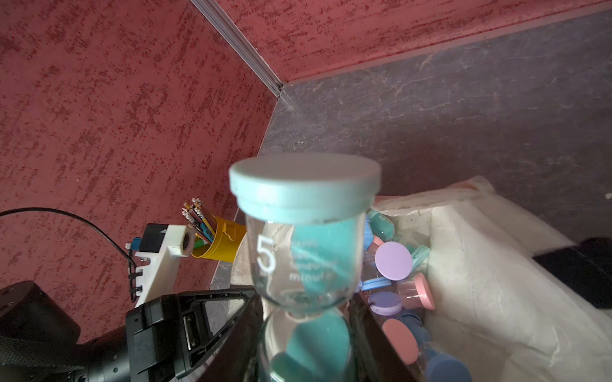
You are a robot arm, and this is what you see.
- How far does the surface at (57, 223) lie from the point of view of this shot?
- 397 millimetres
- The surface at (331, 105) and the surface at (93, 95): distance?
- 511 millimetres
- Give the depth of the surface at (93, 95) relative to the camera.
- 418 millimetres
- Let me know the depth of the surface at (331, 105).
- 574 millimetres
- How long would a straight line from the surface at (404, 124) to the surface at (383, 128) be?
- 41 millimetres
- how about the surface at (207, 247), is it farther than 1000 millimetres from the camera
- nope
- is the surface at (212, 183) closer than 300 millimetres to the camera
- nope
